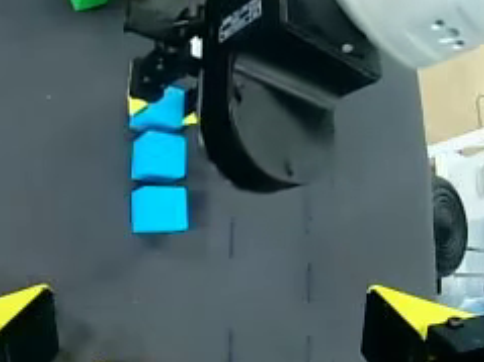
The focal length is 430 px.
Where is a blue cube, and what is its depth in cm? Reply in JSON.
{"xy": [156, 203], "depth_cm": 28.8}
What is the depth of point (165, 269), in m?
0.307
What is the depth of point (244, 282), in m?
0.338
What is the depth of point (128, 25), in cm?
21.0
